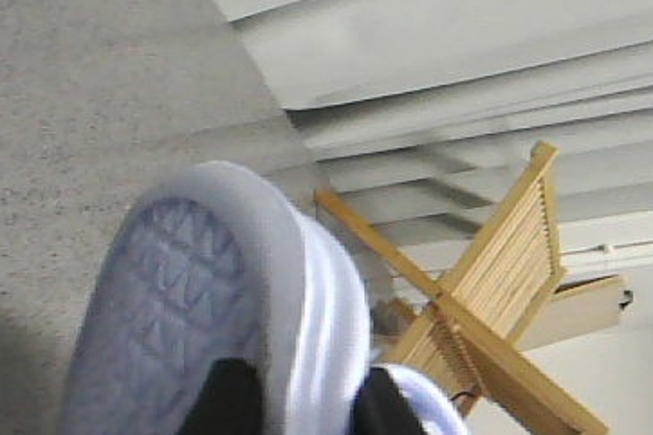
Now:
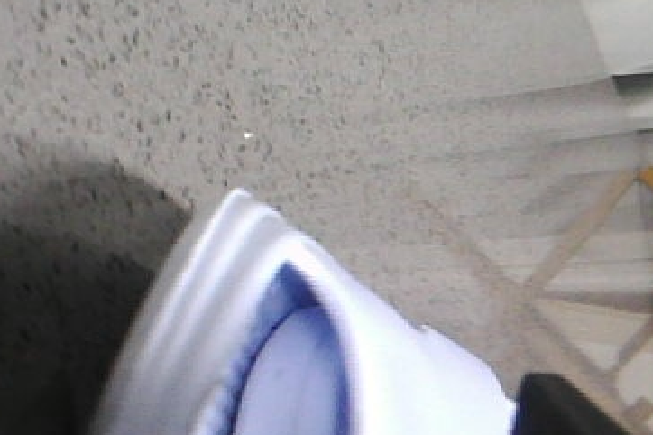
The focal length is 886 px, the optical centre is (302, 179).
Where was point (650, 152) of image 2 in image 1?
[333, 180]
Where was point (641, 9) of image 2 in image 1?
[294, 49]
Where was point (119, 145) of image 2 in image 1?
out of view
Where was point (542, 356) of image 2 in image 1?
hidden
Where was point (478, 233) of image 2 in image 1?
[85, 223]
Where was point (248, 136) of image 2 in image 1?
out of view
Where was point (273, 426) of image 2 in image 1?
out of view
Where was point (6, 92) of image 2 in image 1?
out of view
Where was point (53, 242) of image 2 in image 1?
out of view
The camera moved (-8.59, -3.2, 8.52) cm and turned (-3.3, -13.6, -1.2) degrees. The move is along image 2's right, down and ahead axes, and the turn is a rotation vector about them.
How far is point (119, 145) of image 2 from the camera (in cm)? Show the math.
Match in image 1: out of view, so can't triangulate
Depth ≈ 19.7 cm
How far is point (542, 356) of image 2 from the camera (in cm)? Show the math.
Match in image 1: hidden, so can't triangulate
Depth ≈ 50.4 cm
